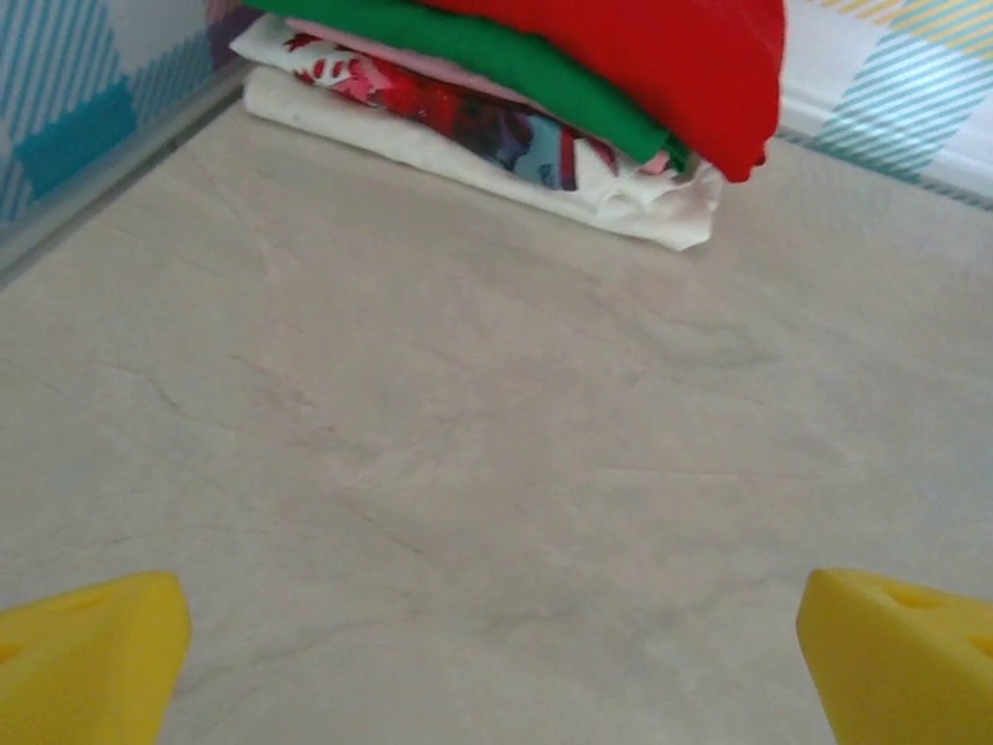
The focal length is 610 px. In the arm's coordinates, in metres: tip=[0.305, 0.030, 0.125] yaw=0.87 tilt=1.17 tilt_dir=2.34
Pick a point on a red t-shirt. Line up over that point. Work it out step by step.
Red t-shirt: at (652, 45)
Spot straight below the gripper: (410, 738)
Offset right in the image: about 0.084 m
Offset up in the image: about 0.272 m
Image right, in the arm's axes = (cos(yaw), sin(yaw)) = (cos(0.87), sin(0.87)) = (0.645, 0.764)
Image up, in the arm's axes = (-sin(yaw), cos(yaw)) = (-0.764, 0.645)
Move = offset right * image right + offset up * image up = 0.084 * (0.645, 0.764) + 0.272 * (-0.764, 0.645) = (-0.154, 0.240) m
Target = tip + move = (0.305, 0.030) + (-0.154, 0.240) = (0.151, 0.270) m
Length of the move = sqrt((-0.154)^2 + 0.240^2) = 0.285 m
Already lined up (within 0.02 m)? 0.285 >= 0.02, so no
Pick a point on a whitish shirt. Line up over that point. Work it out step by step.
Whitish shirt: at (467, 155)
Spot straight below the gripper: (410, 738)
Offset right in the image: about 0.008 m
Offset up in the image: about 0.271 m
Image right, in the arm's axes = (cos(yaw), sin(yaw)) = (cos(0.87), sin(0.87)) = (0.645, 0.764)
Image up, in the arm's axes = (-sin(yaw), cos(yaw)) = (-0.764, 0.645)
Move = offset right * image right + offset up * image up = 0.008 * (0.645, 0.764) + 0.271 * (-0.764, 0.645) = (-0.202, 0.181) m
Target = tip + move = (0.305, 0.030) + (-0.202, 0.181) = (0.103, 0.211) m
Length of the move = sqrt((-0.202)^2 + 0.181^2) = 0.271 m
Already lined up (within 0.02 m)? 0.271 >= 0.02, so no
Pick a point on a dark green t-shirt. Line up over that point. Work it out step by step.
Dark green t-shirt: at (512, 62)
Spot straight below the gripper: (410, 738)
Offset right in the image: about 0.021 m
Offset up in the image: about 0.281 m
Image right, in the arm's axes = (cos(yaw), sin(yaw)) = (cos(0.87), sin(0.87)) = (0.645, 0.764)
Image up, in the arm's axes = (-sin(yaw), cos(yaw)) = (-0.764, 0.645)
Move = offset right * image right + offset up * image up = 0.021 * (0.645, 0.764) + 0.281 * (-0.764, 0.645) = (-0.201, 0.197) m
Target = tip + move = (0.305, 0.030) + (-0.201, 0.197) = (0.104, 0.227) m
Length of the move = sqrt((-0.201)^2 + 0.197^2) = 0.281 m
Already lined up (within 0.02 m)? 0.281 >= 0.02, so no
